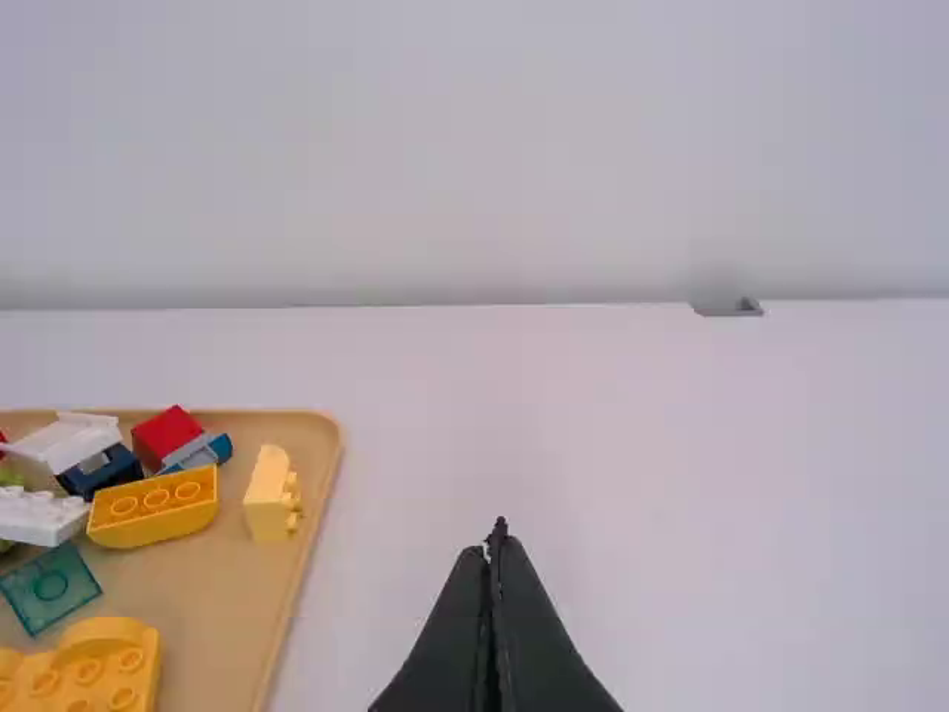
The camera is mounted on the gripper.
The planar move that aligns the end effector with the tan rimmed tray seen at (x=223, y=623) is 13.0 cm to the left and 16.7 cm down.
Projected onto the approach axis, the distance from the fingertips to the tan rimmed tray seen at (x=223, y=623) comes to 12.6 cm.
